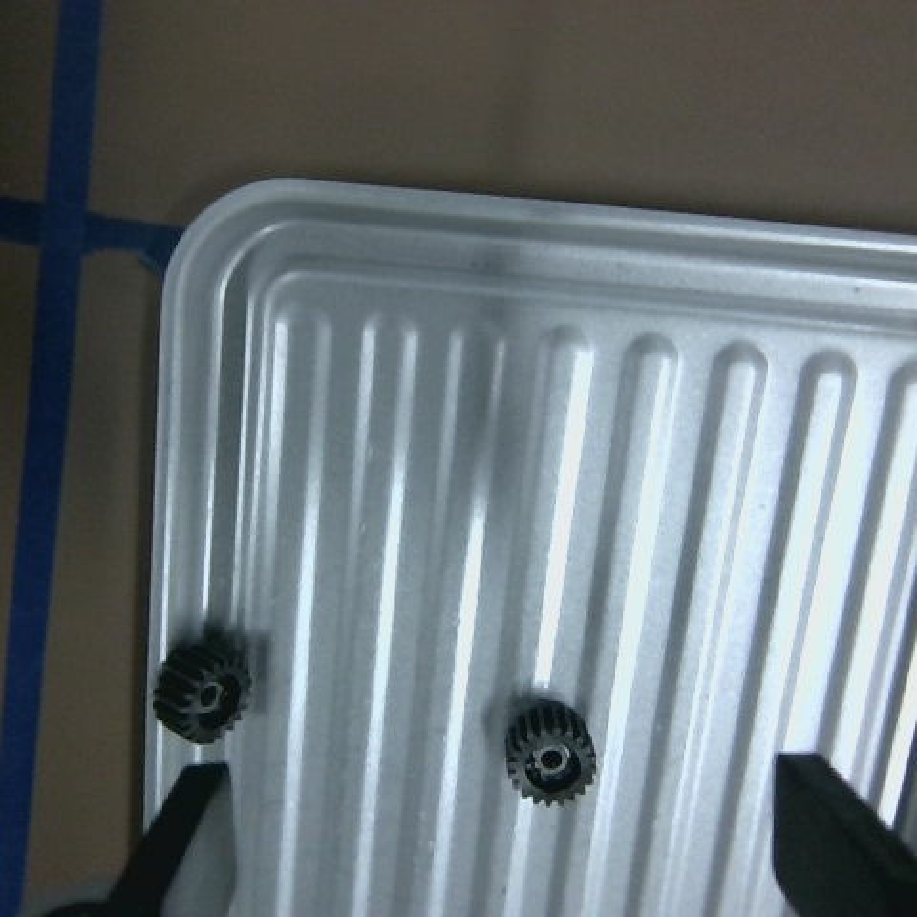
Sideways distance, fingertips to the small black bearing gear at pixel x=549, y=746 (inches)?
0.7in to the right
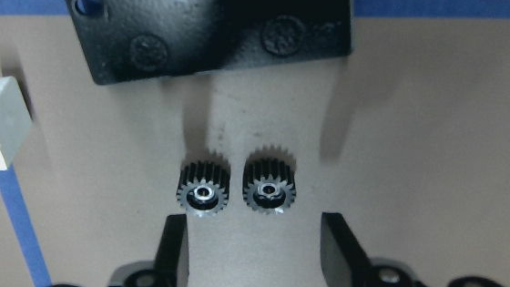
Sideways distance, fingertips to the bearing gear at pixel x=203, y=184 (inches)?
0.8in to the left
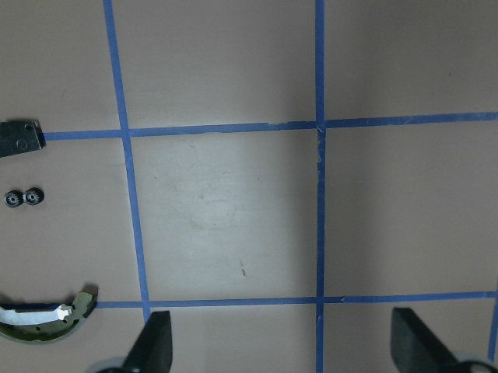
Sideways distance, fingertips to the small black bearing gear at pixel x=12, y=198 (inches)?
12.6in to the left
